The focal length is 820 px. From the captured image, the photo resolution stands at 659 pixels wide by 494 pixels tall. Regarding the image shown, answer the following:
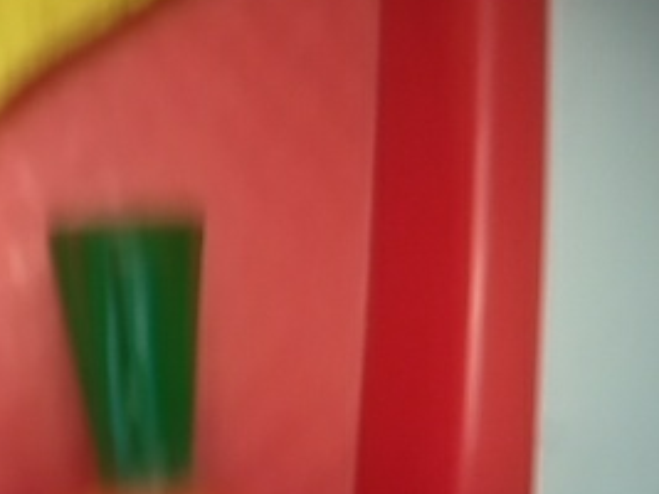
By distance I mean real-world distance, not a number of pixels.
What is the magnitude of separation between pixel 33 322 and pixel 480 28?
0.237 ft

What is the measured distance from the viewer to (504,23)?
119 millimetres

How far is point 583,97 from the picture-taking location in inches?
5.76

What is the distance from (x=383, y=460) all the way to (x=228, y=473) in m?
0.02

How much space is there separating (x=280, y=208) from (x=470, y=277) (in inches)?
1.17

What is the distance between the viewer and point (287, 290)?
0.397ft

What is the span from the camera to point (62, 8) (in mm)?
111

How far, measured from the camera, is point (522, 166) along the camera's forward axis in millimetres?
116

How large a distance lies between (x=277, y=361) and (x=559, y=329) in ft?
0.16

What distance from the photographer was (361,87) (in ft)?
0.43

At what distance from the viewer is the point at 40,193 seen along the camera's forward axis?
110 mm

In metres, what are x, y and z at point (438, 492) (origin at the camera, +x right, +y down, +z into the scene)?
(0.015, 0.032, 0.107)

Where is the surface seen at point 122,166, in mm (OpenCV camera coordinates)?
(-29, -12, 115)

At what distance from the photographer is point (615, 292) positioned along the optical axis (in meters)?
0.14

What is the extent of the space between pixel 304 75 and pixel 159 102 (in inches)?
0.90

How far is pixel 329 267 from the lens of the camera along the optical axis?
0.12 metres

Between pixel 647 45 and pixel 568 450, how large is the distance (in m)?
0.07

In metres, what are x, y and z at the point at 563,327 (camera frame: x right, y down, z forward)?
(0.038, 0.013, 0.139)
